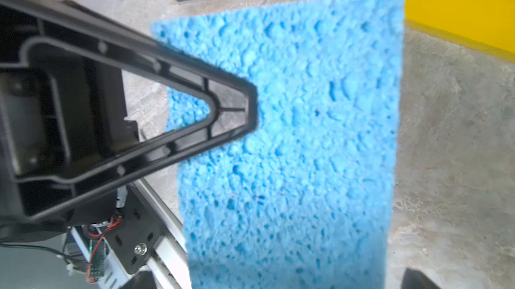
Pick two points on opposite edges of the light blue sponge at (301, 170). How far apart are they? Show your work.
Real size ≈ 7.4 cm
Opposite edges: (178, 169), (394, 171)
Size in pixels = √((394 - 178)² + (171 - 169)²) = 216 px
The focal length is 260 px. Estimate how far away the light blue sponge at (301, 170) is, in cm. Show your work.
Distance from the camera = focal length · real size / size in pixels = 260 · 7.4 / 216 = 8.9 cm
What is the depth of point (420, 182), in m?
0.24
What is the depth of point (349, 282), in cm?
9.4
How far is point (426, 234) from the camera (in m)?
0.23
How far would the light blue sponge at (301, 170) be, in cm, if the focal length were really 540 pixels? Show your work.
Distance from the camera = focal length · real size / size in pixels = 540 · 7.4 / 216 = 18.5 cm
